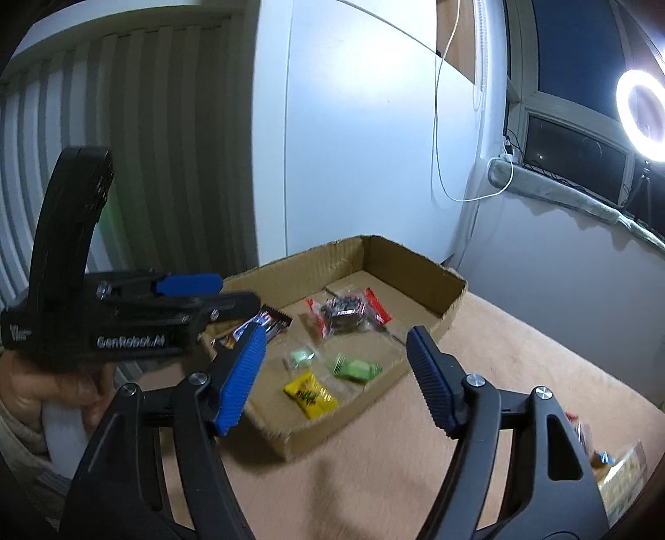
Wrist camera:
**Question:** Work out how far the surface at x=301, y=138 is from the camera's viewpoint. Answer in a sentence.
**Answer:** The surface at x=301, y=138 has a depth from the camera of 24.7 centimetres.

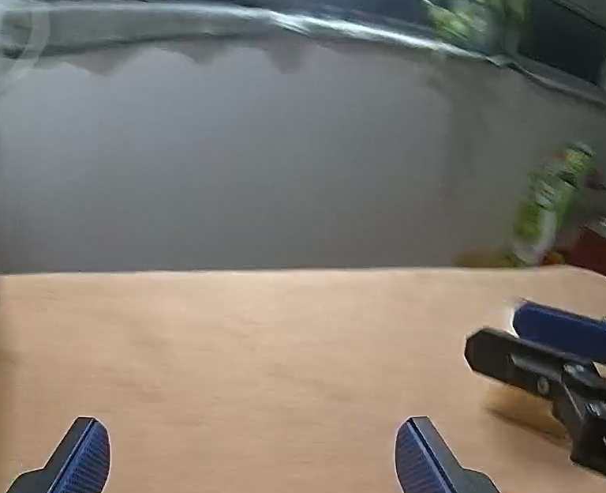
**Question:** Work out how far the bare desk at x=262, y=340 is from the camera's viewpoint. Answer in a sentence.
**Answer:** The bare desk at x=262, y=340 has a depth from the camera of 33.8 centimetres.

